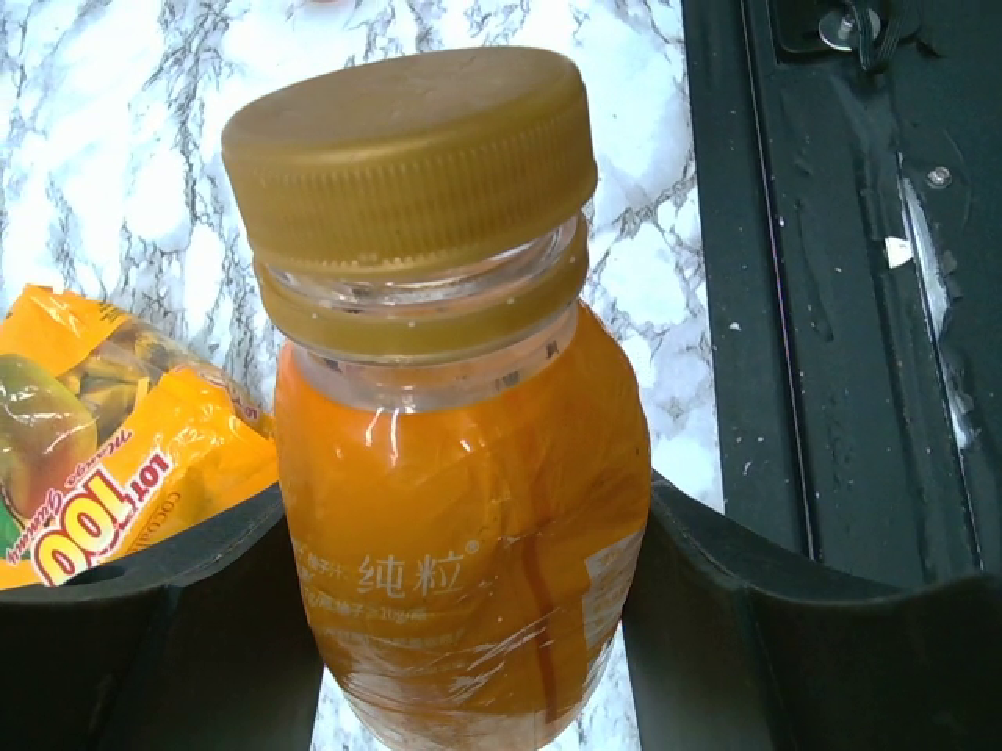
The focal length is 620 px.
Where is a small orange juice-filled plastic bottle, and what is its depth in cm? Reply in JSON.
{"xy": [464, 449], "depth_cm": 7.0}
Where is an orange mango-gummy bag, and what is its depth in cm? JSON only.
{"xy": [130, 438], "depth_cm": 27.0}
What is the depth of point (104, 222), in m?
0.395
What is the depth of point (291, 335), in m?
0.067
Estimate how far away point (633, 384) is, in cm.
9.3
